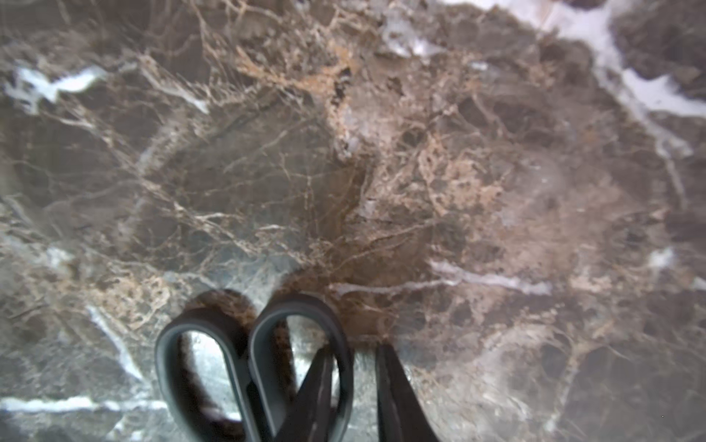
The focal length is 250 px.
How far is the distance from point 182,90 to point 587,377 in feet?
0.595

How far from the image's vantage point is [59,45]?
0.258 ft

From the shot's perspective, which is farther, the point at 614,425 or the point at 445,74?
the point at 614,425

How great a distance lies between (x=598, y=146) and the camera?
0.277ft

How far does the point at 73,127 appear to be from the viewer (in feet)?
0.272

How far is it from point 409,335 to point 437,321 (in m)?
0.012

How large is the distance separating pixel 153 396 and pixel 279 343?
0.187 ft

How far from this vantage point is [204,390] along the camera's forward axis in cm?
10.0

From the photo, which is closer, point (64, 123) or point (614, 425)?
point (64, 123)

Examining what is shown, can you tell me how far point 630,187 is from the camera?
87 mm

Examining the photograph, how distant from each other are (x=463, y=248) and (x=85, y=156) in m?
0.135

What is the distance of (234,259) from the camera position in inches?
3.58

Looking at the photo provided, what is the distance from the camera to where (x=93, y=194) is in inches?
3.41

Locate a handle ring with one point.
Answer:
[296, 304]

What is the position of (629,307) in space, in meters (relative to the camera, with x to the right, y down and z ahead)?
(0.107, 0.031, 0.095)

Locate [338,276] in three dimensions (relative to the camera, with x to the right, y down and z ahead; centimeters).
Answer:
(-0.4, 1.9, 9.2)

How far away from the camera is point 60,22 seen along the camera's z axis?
7.8 cm
